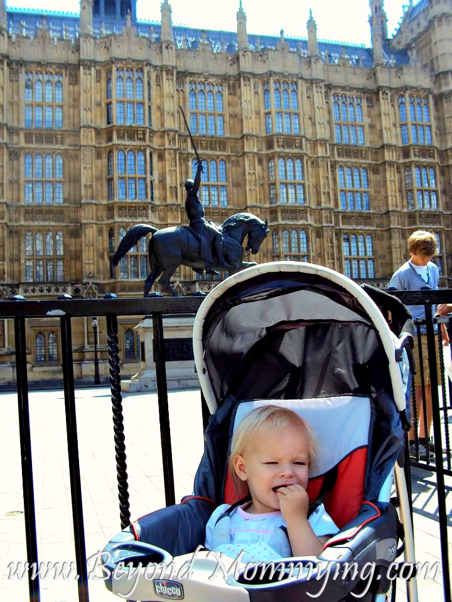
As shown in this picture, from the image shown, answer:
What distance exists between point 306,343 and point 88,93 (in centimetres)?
3009

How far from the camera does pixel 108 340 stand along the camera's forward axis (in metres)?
2.30

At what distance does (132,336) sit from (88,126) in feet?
37.8

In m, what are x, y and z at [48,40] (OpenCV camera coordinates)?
(-9.73, -14.31, 29.50)

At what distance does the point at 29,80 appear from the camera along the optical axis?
2919 cm

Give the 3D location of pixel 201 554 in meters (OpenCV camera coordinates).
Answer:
(-0.07, 0.76, 1.61)

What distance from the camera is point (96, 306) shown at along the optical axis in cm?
220

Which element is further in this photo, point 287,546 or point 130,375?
point 130,375

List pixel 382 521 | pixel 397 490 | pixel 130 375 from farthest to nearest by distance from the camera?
1. pixel 130 375
2. pixel 397 490
3. pixel 382 521

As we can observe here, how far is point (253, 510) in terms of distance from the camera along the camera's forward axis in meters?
1.97

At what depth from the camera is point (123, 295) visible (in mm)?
28062

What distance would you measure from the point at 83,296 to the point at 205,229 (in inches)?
533

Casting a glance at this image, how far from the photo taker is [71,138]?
29.4 meters

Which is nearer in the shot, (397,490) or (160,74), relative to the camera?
(397,490)

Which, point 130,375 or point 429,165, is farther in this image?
point 429,165

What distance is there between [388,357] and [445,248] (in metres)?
33.9

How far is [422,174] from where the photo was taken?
110 feet

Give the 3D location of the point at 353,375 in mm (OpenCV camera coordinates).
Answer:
(570, 332, 2398)

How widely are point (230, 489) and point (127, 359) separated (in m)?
26.6

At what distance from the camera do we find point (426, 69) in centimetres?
3394

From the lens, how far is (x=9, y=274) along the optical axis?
27828 millimetres

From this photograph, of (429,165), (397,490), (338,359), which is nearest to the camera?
(397,490)

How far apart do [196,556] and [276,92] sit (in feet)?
108
